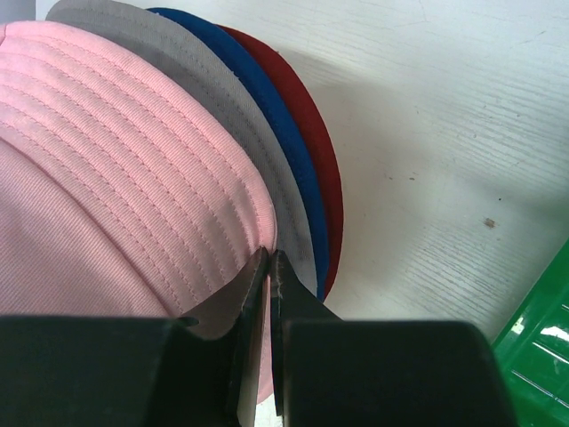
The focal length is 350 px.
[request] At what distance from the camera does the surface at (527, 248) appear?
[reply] The surface at (527, 248) lies at roughly 20.7 cm from the camera.
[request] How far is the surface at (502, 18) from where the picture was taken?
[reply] The surface at (502, 18) is at a depth of 19.6 cm.
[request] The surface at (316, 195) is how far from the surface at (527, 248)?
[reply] The surface at (527, 248) and the surface at (316, 195) sit about 14.8 cm from each other.
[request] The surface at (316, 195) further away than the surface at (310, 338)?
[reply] Yes
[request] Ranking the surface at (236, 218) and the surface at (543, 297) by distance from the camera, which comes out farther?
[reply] Of the surface at (236, 218) and the surface at (543, 297), the more remote from the camera is the surface at (543, 297).
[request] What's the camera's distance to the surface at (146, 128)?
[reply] The surface at (146, 128) sits 12.2 cm from the camera.
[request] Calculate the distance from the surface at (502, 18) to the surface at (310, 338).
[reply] The actual distance between the surface at (502, 18) and the surface at (310, 338) is close to 23.8 cm.
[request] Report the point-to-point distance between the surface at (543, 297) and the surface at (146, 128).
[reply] A string stretched from the surface at (543, 297) to the surface at (146, 128) would measure 21.6 cm.
